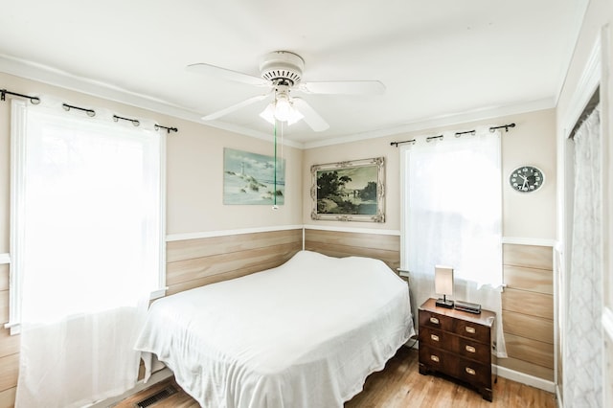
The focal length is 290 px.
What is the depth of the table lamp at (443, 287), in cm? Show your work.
Endpoints: (443, 266), (444, 307)
True span ≈ 38.2 cm
Apparent span = √((444 - 443)² + (307 - 266)²) = 41 px
Distance = focal length × true span / apparent span = 290 × 38.2 / 41 = 270.2 cm
